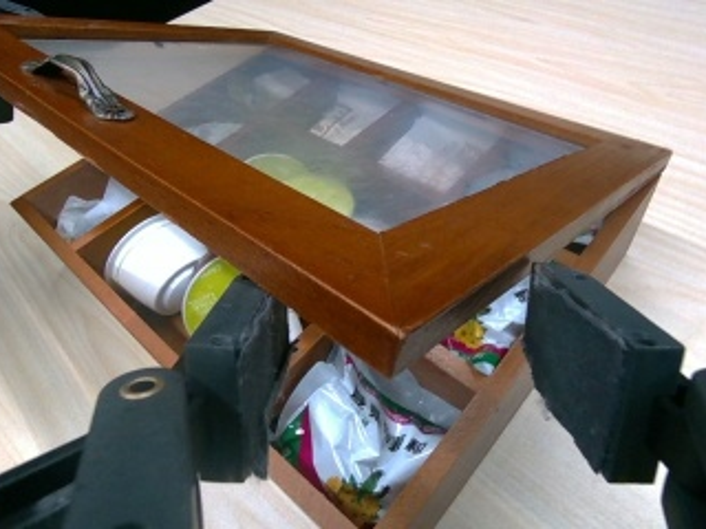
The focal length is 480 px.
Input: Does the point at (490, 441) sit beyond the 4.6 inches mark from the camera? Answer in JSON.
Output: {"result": true}
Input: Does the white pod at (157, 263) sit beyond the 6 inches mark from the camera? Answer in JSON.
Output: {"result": true}
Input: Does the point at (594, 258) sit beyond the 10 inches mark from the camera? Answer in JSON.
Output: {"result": false}
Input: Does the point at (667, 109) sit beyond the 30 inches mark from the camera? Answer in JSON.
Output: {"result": false}
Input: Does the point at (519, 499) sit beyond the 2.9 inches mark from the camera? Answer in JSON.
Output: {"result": true}
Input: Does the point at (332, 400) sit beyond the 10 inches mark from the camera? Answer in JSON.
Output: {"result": false}
